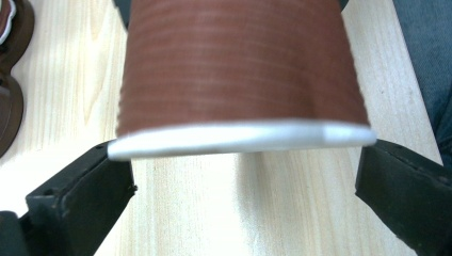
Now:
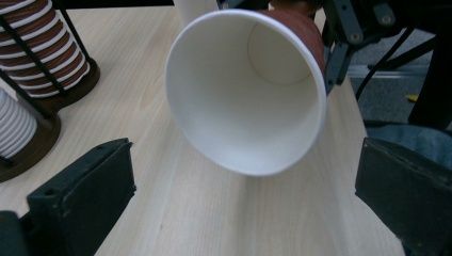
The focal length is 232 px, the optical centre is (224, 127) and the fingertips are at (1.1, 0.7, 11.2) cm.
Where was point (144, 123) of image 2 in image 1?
[103, 59]
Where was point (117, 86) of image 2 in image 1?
[58, 19]
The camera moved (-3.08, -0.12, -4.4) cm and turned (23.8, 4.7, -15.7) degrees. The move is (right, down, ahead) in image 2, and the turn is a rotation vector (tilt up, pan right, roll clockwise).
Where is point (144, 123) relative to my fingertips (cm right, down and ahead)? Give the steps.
In image 1: (103, 59)
Lens distortion: small
Without the rotation = (103, 59) rotated by (-23.8, -4.7, 15.7) degrees = (96, 123)
Parallax in x = 96 - 144 = -48 px
Pixels from centre = 96 - 224 = -128 px
Depth = (focal length × move right - pixels from centre × move ahead) / parallax = (232 × (-3.08) - (-128) × (-4.4)) / (-48) = (-714.56 - 563.2) / (-48) = -1277.76 / (-48) = 26.6 cm
Right of the camera = (x - centre x) × depth / focal length = (144 - 224) × 26.6 / 232 = -9.2 cm
Down from the camera = (y - centre y) × depth / focal length = (123 - 127) × 26.6 / 232 = -0.5 cm
From the fingertips = (right, down, depth) - fingertips = (-9.2, -0.5, 26.6) - (1.1, 0.7, 11.2) = (-10.3, -1.2, 15.4) cm
Between the fingers? no
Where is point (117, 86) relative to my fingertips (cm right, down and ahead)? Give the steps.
In image 1: (58, 19)
Lens distortion: small
Without the rotation = (58, 19) rotated by (-23.8, -4.7, 15.7) degrees = (73, 80)
Parallax in x = 73 - 117 = -44 px
Pixels from centre = 73 - 224 = -151 px
Depth = (focal length × move right - pixels from centre × move ahead) / parallax = (232 × (-3.08) - (-151) × (-4.4)) / (-44) = (-714.56 - 664.4) / (-44) = -1378.96 / (-44) = 31.3 cm
Right of the camera = (x - centre x) × depth / focal length = (117 - 224) × 31.3 / 232 = -14.4 cm
Down from the camera = (y - centre y) × depth / focal length = (86 - 127) × 31.3 / 232 = -5.5 cm
From the fingertips = (right, down, depth) - fingertips = (-14.4, -5.5, 31.3) - (1.1, 0.7, 11.2) = (-15.5, -6.2, 20.1) cm
Between the fingers? no
